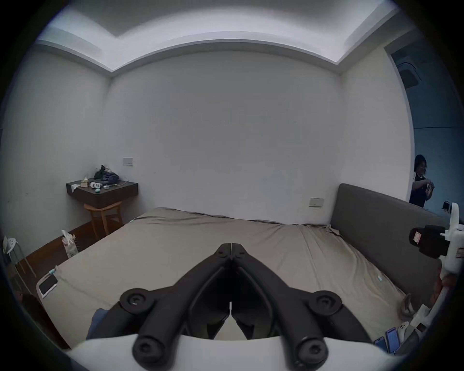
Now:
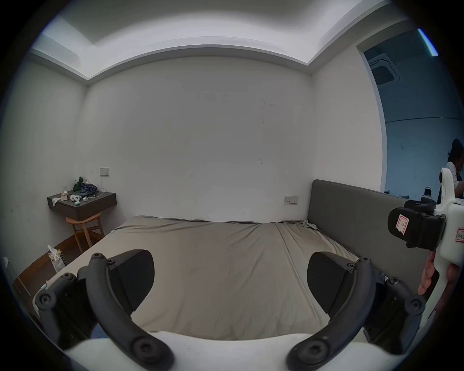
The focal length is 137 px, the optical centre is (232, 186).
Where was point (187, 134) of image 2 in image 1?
[215, 128]
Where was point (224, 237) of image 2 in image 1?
[246, 235]
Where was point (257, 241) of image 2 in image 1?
[280, 242]
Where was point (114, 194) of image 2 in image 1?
[136, 184]
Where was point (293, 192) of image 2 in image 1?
[318, 195]
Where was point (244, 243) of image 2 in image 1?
[267, 243]
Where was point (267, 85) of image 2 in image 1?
[296, 83]
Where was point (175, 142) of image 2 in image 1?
[203, 135]
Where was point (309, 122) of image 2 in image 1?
[338, 124]
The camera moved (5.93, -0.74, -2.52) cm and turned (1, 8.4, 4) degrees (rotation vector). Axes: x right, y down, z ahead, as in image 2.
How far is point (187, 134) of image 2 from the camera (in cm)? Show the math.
Same point in image 1: (215, 128)
Lens distortion: small
Without the rotation = (215, 128) rotated by (-1, -8.4, -4) degrees = (190, 131)
Parallax in x = 190 - 187 = 3 px, too small to triangulate
Depth by eye ≈ 122.4 cm
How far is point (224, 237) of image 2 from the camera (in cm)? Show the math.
Same point in image 1: (246, 235)
Lens distortion: small
Without the rotation = (246, 235) rotated by (-1, -8.4, -4) degrees = (229, 237)
Parallax in x = 229 - 224 = 5 px, too small to triangulate
Depth by eye ≈ 108.6 cm
